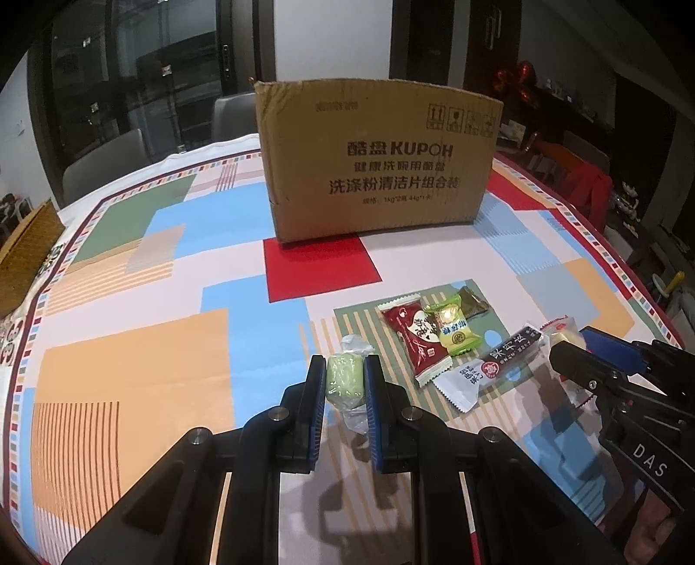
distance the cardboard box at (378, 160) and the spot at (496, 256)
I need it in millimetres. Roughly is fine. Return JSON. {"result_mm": 160}
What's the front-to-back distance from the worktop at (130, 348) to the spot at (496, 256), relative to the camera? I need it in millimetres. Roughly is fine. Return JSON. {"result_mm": 81}
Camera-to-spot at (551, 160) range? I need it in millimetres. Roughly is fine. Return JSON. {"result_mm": 612}
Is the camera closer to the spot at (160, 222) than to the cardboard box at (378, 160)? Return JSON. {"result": false}
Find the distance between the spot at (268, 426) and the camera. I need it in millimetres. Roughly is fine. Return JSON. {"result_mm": 68}
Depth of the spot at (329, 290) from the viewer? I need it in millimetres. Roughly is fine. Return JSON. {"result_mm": 217}
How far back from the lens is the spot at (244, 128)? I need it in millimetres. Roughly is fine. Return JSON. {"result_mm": 719}
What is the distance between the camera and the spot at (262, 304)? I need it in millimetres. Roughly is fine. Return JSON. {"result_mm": 207}
